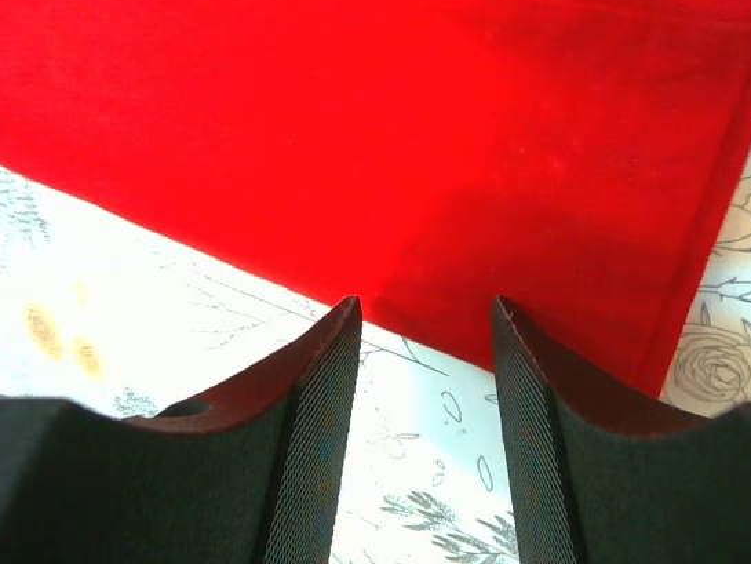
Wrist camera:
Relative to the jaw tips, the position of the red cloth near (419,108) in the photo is higher.
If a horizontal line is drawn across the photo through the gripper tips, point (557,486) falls below it.
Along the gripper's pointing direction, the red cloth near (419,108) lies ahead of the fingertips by 39 millimeters.
